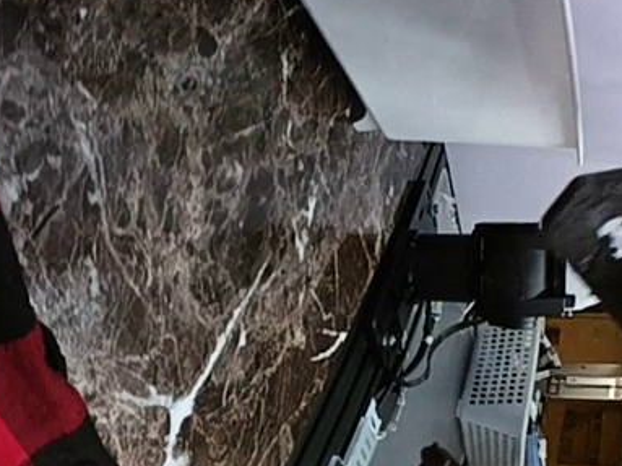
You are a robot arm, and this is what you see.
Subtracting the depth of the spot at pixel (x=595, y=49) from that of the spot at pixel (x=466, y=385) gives twenty-four centimetres.
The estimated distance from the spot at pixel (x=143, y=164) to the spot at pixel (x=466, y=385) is sixty-seven centimetres.
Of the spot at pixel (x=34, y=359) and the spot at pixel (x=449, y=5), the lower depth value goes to the spot at pixel (x=34, y=359).
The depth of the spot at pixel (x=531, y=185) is sixty-eight centimetres.
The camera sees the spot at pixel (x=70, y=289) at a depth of nineteen centimetres.
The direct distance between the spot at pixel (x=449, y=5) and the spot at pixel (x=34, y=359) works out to twenty-five centimetres.
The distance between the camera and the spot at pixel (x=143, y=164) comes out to twenty-two centimetres.
